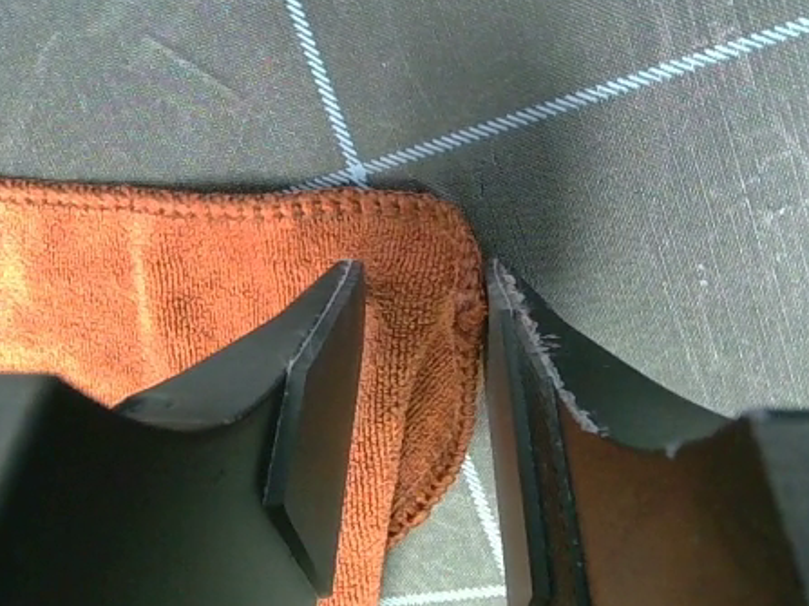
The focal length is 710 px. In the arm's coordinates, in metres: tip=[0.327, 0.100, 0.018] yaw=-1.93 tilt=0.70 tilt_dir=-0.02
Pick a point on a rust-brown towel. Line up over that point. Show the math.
Rust-brown towel: pixel (107, 290)
Where the gripper would land: (423, 281)
Gap right in the picture ≈ -0.082 m
Gap up in the picture ≈ -0.010 m
Picture right, in the arm's axes = (cos(yaw), sin(yaw)) = (cos(-1.93), sin(-1.93)) = (-0.352, -0.936)
Picture up, in the arm's axes = (-sin(yaw), cos(yaw)) = (0.936, -0.352)
Move = gap right · picture right + gap up · picture up = -0.082 · (-0.352, -0.936) + (-0.010) · (0.936, -0.352) = (0.020, 0.080) m
Goal = tip + move = (0.327, 0.100) + (0.020, 0.080) = (0.347, 0.180) m
Distance to move = √(0.020² + 0.080²) = 0.082 m
Lined up already (within 0.02 m)? 0.082 ≥ 0.02, so no
